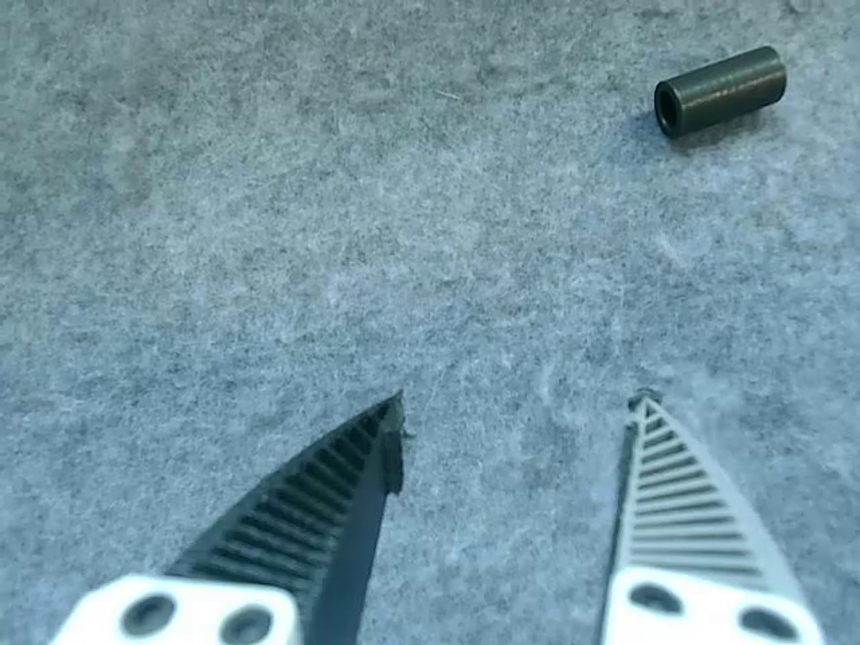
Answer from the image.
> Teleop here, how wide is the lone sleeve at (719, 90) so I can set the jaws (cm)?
I'd estimate 1.7 cm.
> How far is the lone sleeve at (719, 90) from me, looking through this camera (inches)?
Maybe 7.2 in.
